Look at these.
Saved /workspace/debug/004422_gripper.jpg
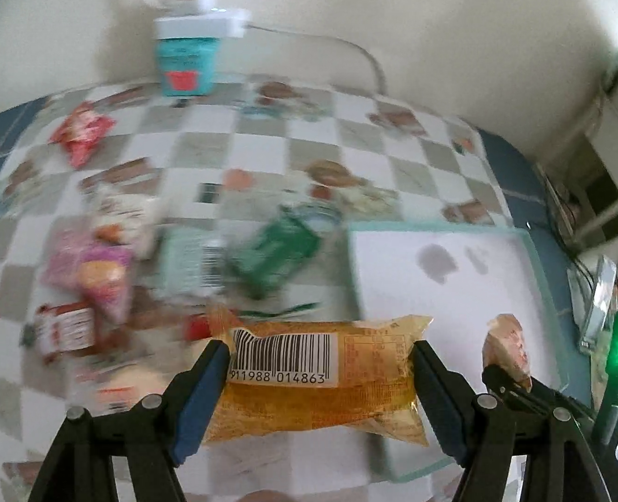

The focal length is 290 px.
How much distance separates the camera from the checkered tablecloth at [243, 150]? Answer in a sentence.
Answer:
The camera is 12.2 in from the checkered tablecloth at [243, 150].
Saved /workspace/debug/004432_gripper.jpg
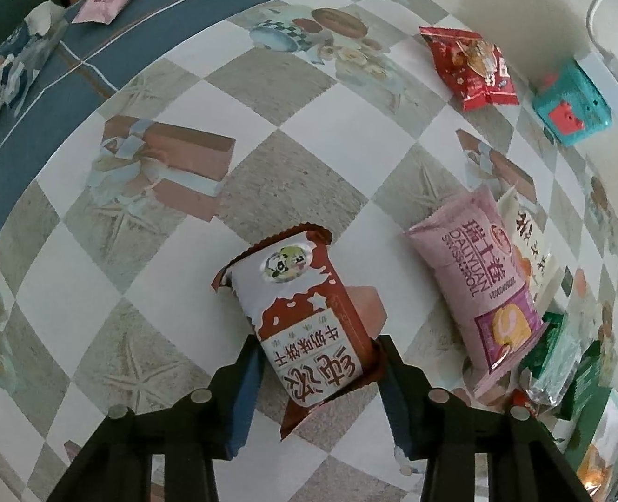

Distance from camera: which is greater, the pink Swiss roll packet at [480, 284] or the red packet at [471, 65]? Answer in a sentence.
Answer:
The red packet lies farther out.
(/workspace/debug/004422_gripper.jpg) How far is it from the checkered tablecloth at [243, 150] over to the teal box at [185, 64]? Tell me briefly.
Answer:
roughly 6.1 in
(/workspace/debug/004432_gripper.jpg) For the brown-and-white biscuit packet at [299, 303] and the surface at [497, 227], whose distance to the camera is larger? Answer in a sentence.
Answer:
The surface at [497, 227] lies farther out.
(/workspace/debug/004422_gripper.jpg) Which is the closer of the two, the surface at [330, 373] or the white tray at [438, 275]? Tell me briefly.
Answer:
the surface at [330, 373]
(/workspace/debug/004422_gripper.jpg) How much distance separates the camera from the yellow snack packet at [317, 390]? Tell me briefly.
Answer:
Approximately 4.0 in.
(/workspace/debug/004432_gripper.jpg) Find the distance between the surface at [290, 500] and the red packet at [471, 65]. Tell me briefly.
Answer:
Approximately 12.7 in.
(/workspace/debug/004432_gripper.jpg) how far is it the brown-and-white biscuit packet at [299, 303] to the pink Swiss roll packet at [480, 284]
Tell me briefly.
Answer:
Just about 3.5 in.
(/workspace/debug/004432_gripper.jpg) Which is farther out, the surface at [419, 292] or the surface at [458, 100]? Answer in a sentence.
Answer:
The more distant is the surface at [458, 100].
